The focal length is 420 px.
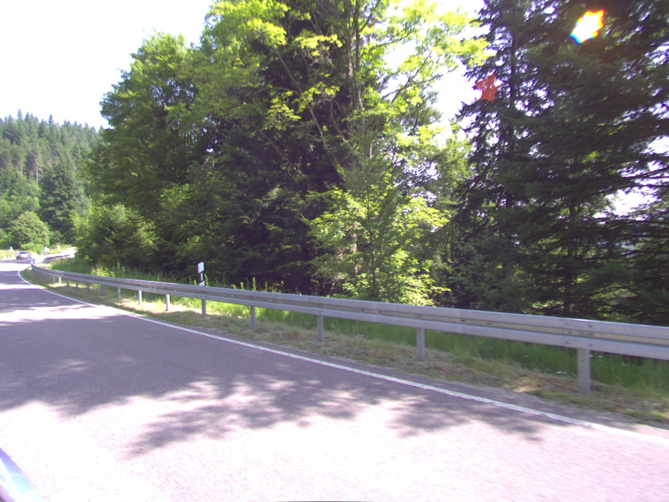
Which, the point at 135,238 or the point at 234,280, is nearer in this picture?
the point at 234,280

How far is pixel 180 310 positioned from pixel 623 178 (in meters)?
11.2

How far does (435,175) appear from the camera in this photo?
36789 mm

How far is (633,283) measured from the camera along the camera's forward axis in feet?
23.2

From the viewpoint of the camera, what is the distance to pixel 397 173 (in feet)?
35.1

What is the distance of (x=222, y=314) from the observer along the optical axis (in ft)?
40.3

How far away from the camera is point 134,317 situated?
10493 mm

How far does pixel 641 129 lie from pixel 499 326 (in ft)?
68.9

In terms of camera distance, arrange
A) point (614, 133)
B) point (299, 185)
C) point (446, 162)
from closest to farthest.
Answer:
point (614, 133) < point (299, 185) < point (446, 162)

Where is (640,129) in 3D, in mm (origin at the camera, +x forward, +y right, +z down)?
(7252, 5245, -2018)

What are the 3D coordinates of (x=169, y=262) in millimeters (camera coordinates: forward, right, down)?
(34085, -13627, 877)

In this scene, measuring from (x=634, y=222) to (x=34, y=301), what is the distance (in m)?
17.4

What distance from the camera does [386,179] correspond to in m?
10.9

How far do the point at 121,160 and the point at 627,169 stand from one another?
111 feet

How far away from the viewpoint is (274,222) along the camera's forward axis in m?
15.9

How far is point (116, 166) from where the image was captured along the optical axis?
108 ft

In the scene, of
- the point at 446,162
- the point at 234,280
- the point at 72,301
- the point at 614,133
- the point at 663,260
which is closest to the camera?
the point at 614,133

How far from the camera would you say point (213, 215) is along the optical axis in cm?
2457

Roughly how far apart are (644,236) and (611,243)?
2.25 meters

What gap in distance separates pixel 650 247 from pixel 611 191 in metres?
3.90

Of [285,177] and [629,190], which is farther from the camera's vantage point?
[285,177]

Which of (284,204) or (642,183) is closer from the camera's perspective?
(642,183)

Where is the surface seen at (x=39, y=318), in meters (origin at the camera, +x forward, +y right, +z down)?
(10.25, -7.35, 1.63)
